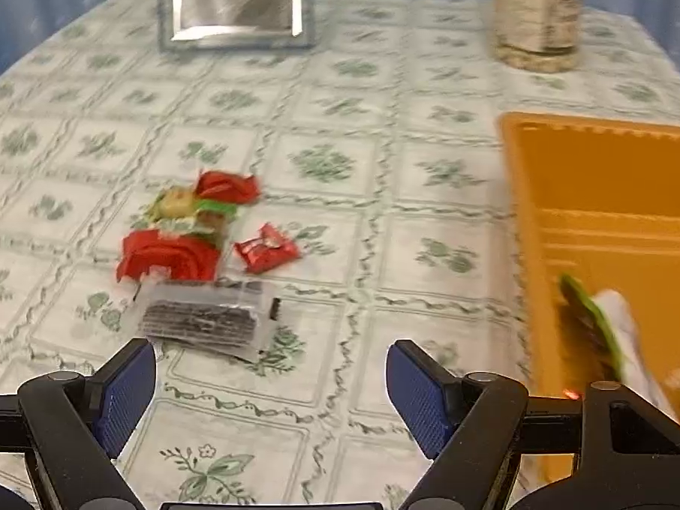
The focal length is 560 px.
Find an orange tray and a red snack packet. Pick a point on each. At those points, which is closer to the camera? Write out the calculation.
Orange tray: pixel (678, 220), depth ≈ 34.0 cm
Red snack packet: pixel (220, 186), depth ≈ 40.3 cm
Compare the depths: 34.0 < 40.3
Closer: orange tray
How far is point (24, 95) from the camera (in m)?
0.590
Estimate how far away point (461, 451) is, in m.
0.070
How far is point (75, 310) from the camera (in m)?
0.342
